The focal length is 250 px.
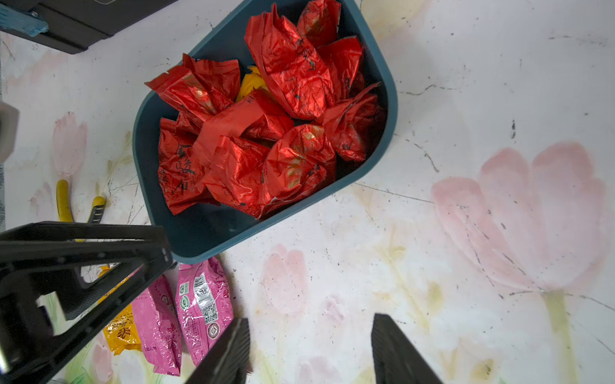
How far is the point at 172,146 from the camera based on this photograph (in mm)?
263

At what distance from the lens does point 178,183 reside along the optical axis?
0.860 feet

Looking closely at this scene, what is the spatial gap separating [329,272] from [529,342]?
0.508ft

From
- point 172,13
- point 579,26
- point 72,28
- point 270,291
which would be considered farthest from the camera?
point 72,28

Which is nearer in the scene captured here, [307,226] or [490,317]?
[490,317]

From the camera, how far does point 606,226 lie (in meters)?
0.168

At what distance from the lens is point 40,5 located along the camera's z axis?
30.0cm

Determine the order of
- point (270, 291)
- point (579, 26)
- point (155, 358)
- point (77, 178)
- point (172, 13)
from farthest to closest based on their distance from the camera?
point (77, 178) > point (172, 13) > point (155, 358) > point (270, 291) > point (579, 26)

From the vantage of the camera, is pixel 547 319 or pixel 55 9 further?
pixel 55 9

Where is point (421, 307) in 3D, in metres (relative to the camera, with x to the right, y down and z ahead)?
(0.095, 0.090, 0.213)

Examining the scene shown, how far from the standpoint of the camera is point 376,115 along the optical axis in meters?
0.197

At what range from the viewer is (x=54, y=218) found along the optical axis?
0.445 m

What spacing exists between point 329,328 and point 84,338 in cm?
18.5

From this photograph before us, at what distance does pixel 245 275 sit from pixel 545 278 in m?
0.262

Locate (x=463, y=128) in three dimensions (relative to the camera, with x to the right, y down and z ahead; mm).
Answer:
(124, -48, 200)

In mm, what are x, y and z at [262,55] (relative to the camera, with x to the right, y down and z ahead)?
(-34, -96, 188)

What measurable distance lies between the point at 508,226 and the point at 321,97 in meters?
0.168

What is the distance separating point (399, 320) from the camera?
21.9 centimetres

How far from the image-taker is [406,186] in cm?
21.7

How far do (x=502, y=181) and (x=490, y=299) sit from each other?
8.4 centimetres

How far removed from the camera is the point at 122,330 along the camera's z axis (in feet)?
1.090

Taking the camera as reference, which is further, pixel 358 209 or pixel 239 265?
pixel 239 265

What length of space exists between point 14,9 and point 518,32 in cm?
53.0
